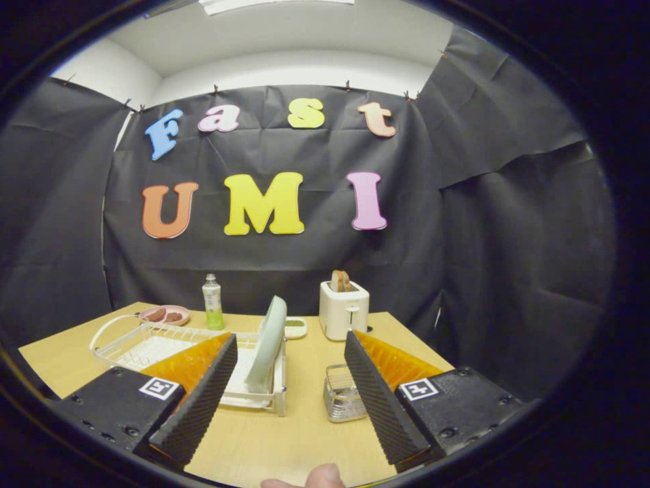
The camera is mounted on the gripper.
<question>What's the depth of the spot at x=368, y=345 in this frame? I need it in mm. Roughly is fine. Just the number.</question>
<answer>120</answer>
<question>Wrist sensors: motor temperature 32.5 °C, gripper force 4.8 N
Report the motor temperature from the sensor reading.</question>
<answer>32.5 °C</answer>
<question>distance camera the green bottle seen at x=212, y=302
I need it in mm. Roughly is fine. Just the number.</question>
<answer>597</answer>
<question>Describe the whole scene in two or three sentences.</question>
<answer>Two black and orange gripper jaws reach over a light wooden table that holds a dish rack with a plate in it, a toaster with bread, a bottle and a small wire basket. Behind the table, black sheeting covers the walls and carries colourful letters spelling "Fast UMI". A person's fingertips show at the bottom edge.</answer>
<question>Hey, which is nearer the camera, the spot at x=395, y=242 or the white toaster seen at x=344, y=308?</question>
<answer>white toaster seen at x=344, y=308</answer>
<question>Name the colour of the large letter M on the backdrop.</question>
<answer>Yellow</answer>
